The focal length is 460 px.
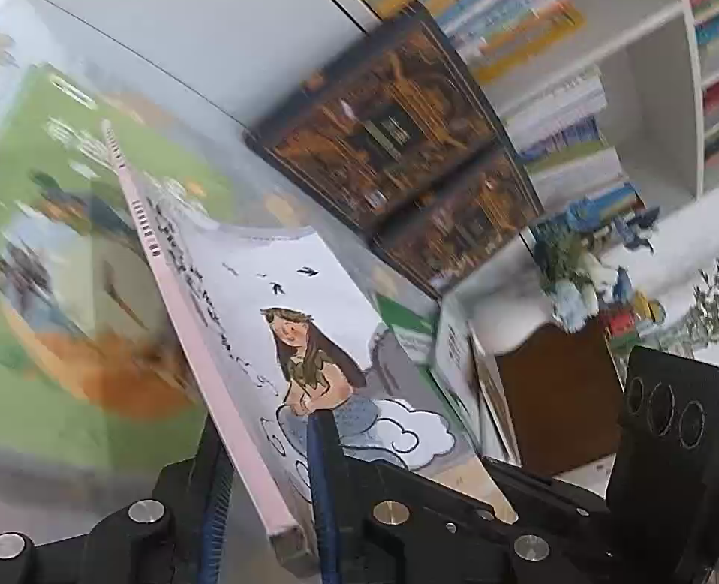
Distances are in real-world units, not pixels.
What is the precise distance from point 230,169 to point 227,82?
0.332ft

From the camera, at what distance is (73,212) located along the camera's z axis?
7.18 inches

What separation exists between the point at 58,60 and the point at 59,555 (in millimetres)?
361

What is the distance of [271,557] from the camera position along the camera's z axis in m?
0.240

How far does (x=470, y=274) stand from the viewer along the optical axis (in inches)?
28.60

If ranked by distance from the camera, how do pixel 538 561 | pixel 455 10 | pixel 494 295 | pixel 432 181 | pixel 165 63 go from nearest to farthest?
pixel 538 561, pixel 165 63, pixel 455 10, pixel 432 181, pixel 494 295

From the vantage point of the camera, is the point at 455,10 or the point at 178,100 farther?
the point at 455,10

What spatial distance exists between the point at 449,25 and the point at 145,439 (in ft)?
1.708

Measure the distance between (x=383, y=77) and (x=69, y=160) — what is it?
328 millimetres

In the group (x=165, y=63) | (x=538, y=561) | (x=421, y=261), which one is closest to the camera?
(x=538, y=561)

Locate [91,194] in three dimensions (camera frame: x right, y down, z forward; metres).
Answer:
(-0.130, -0.050, 0.196)

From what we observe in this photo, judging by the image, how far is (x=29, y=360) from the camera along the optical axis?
0.135 meters

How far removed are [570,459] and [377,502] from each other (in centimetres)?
85.7

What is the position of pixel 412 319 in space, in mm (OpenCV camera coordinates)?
(70, 35, 601)

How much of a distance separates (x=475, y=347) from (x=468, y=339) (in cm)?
2.9

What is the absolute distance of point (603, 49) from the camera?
0.464 m

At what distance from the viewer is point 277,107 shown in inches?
17.77

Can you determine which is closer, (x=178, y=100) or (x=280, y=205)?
(x=178, y=100)

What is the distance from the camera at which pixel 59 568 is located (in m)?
0.057

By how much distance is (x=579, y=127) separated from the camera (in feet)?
2.186

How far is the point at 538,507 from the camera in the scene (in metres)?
0.164

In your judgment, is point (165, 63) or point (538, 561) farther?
point (165, 63)

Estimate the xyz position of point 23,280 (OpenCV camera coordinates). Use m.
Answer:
(-0.131, -0.006, 0.146)
